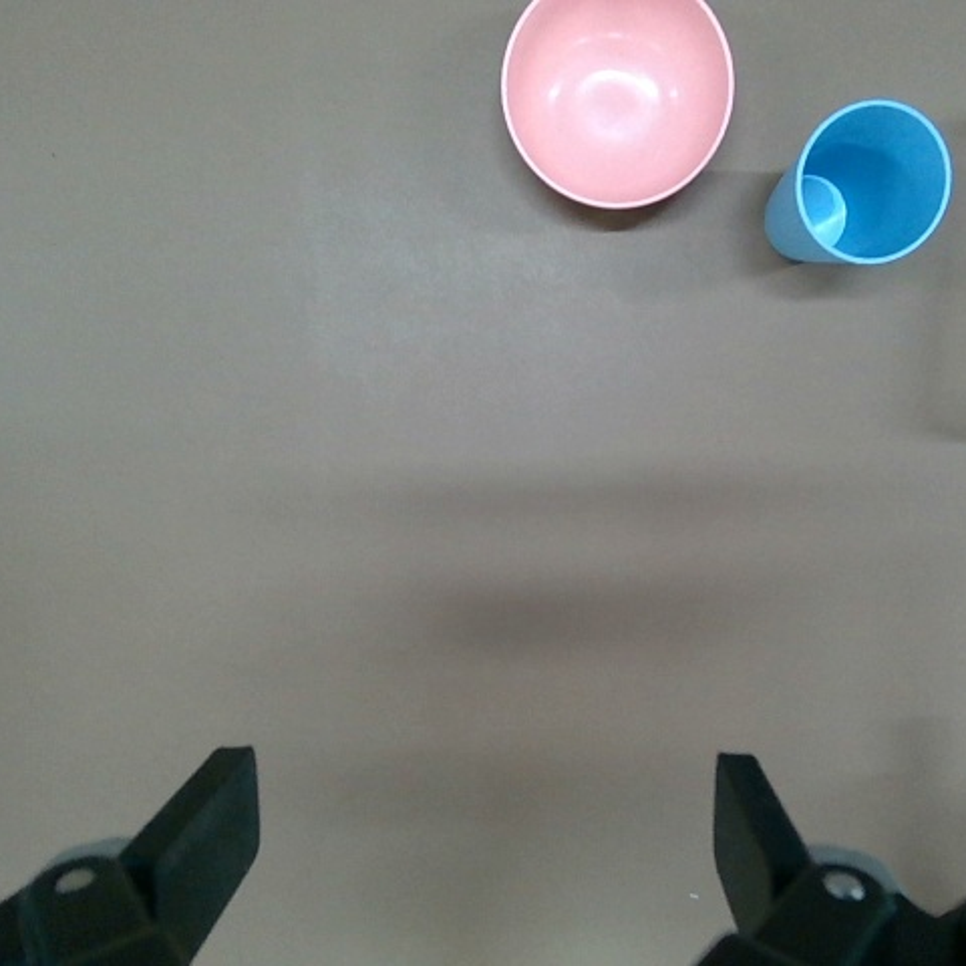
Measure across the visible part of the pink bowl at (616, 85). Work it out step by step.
Real span ≈ 13.4 cm
Edges: (504, 104), (731, 104)
Span in the image = 731 − 504 = 227 px
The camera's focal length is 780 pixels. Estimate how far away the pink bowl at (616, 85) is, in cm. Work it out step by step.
Distance = focal length × real span ÷ span in the image = 780 × 13.4 ÷ 227 = 46.0 cm
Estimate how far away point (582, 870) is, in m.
0.588
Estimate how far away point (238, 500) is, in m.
0.538
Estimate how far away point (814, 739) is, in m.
0.574
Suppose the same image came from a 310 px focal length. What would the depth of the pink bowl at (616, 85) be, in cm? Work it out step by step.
Distance = focal length × real span ÷ span in the image = 310 × 13.4 ÷ 227 = 18.3 cm
